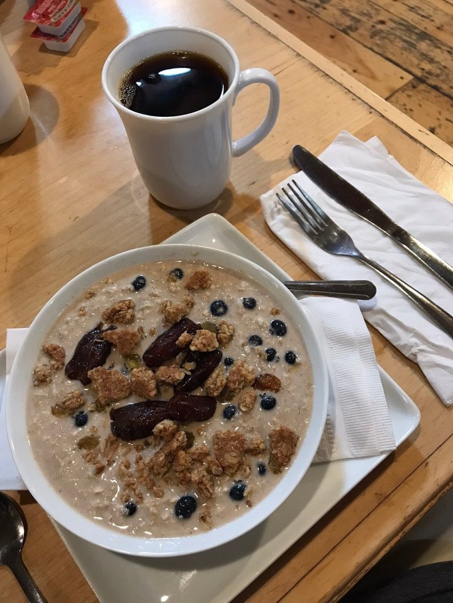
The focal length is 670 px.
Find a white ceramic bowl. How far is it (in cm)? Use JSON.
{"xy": [101, 531], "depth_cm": 32.8}
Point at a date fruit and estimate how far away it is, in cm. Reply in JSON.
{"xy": [89, 354], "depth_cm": 36.4}
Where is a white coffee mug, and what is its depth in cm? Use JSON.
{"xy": [189, 137], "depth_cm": 39.6}
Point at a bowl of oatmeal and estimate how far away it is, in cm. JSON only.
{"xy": [167, 401], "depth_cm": 35.7}
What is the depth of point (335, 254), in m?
0.441
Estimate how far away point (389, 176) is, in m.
0.470
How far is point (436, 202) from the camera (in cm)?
45.4
